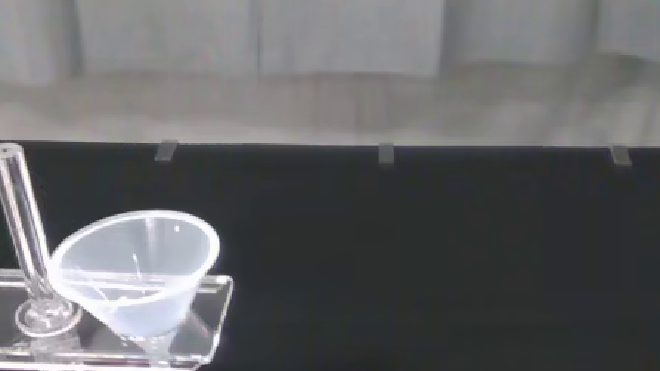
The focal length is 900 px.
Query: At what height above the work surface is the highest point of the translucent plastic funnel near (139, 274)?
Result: Its top is 22.6 centimetres up.
